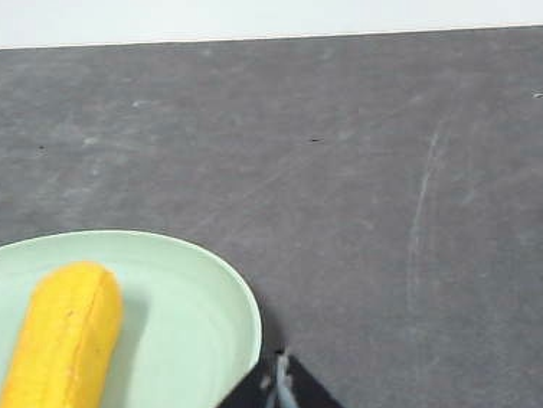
depth check: the corn near <58, 381> vs pixel <275, 264>, which is farther -> Pixel <275, 264>.
Is pixel <239, 111> in front of pixel <281, 67>, as seen from the camera? -> Yep.
How far do you reckon pixel <486, 365> is from pixel <324, 45>, in centimeters? -> 50.9 cm.
Less than 40 cm from the camera: is that where pixel <324, 45> is? -> Nope.
Straight-line distance, pixel <352, 42> to the corn near <58, 381>, in centimeters? -> 56.8 cm.
Could you check if pixel <444, 77> is closer to the camera than 100 cm? -> Yep.
Which one is closer up, pixel <352, 42> or pixel <486, 365>? -> Pixel <486, 365>.
